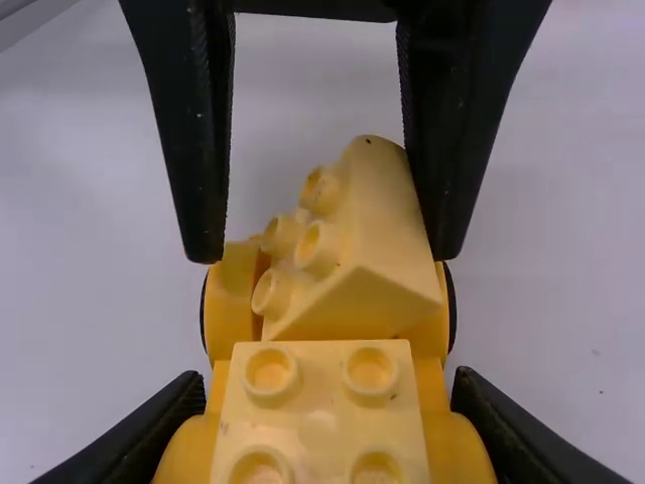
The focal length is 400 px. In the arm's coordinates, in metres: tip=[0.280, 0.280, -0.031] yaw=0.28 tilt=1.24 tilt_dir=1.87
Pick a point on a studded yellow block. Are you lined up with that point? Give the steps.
Studded yellow block: at (321, 429)
Where the gripper would land, going straight down: (326, 391)
Gap right in the image ≈ 0.001 m
Gap up in the image ≈ -0.020 m
Image right, in the arm's axes = (cos(yaw), sin(yaw)) = (cos(0.28), sin(0.28)) = (0.961, 0.276)
Image up, in the arm's axes = (-sin(yaw), cos(yaw)) = (-0.276, 0.961)
Move = gap right × image right + gap up × image up = 0.001 × (0.961, 0.276) + (-0.020) × (-0.276, 0.961) = (0.006, -0.019) m
Goal = tip + move = (0.280, 0.280) + (0.006, -0.019) = (0.286, 0.261) m
Distance to move = √(0.006² + (-0.019)²) = 0.01992 m
Lined up (within 0.02 m)? 0.01992 < 0.02, so yes
